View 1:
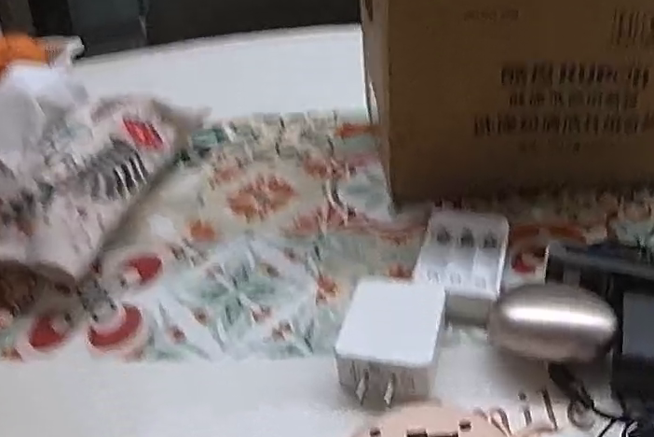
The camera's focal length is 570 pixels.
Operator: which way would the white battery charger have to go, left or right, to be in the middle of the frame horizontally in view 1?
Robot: left
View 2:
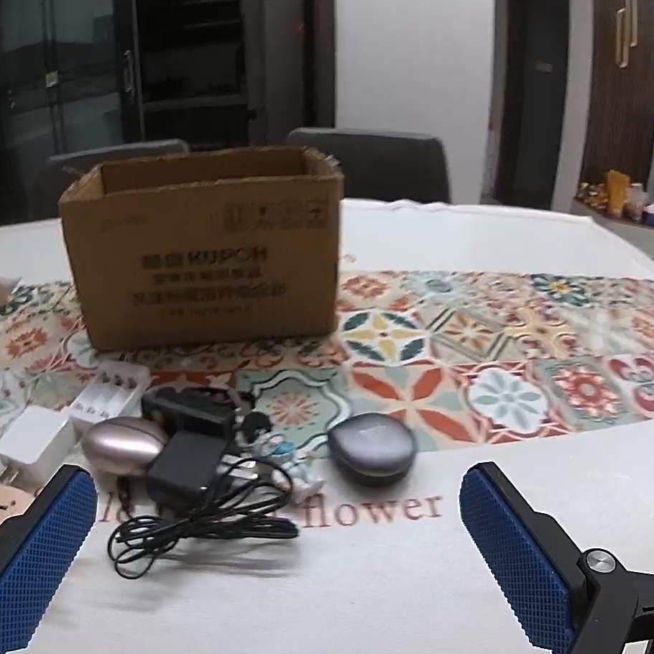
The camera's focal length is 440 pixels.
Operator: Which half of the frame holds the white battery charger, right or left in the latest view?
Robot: left
